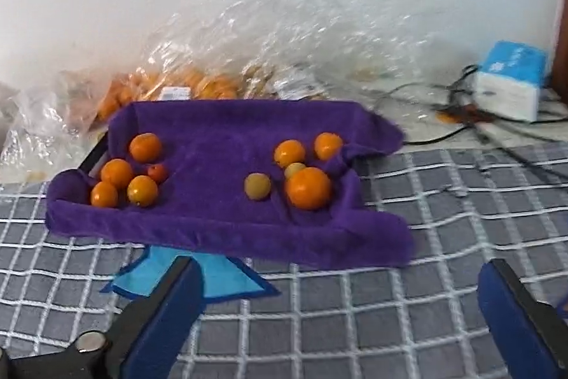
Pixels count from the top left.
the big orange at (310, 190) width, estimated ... 4.4 centimeters
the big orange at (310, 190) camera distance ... 36.3 centimeters
